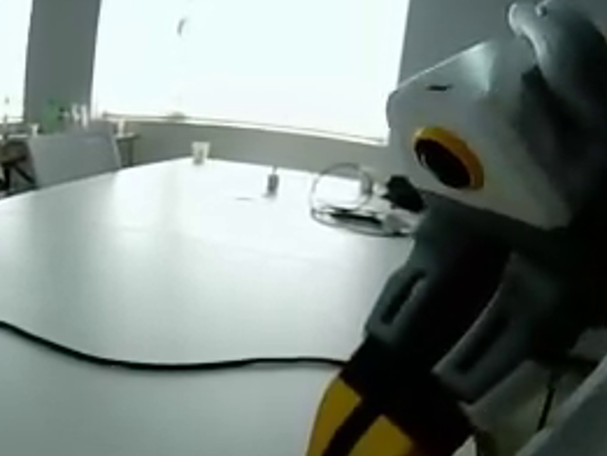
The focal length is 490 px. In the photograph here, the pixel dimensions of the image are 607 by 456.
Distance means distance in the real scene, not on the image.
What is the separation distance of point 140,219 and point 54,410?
0.701 metres

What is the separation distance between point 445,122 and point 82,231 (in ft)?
2.975

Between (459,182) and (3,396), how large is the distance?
0.428 m

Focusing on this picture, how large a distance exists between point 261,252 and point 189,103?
2.206m

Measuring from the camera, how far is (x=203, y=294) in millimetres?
660

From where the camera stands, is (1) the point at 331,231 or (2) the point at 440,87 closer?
(2) the point at 440,87

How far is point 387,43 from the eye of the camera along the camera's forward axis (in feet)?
7.926

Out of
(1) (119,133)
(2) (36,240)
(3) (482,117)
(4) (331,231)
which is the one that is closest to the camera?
(3) (482,117)

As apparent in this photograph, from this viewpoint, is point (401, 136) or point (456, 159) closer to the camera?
point (456, 159)

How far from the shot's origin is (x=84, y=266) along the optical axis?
2.389 ft

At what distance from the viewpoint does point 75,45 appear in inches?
116.86

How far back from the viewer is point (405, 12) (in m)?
2.256

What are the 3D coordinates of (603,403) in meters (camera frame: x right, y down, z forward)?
(0.207, 0.107, 0.276)

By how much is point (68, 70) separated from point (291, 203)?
2.522m

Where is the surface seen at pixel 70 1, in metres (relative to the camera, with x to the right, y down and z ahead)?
(-1.560, -1.685, 2.916)

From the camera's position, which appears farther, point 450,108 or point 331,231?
point 331,231

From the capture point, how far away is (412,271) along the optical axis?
0.207 m

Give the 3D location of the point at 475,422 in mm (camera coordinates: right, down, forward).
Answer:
(61, 65, 153)

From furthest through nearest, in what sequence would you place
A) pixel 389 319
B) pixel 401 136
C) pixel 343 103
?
pixel 343 103
pixel 389 319
pixel 401 136

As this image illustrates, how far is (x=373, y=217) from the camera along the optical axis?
1.251 meters

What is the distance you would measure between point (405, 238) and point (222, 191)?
0.576 meters

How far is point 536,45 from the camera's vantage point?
5.47 inches

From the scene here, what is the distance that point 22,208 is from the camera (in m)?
1.093
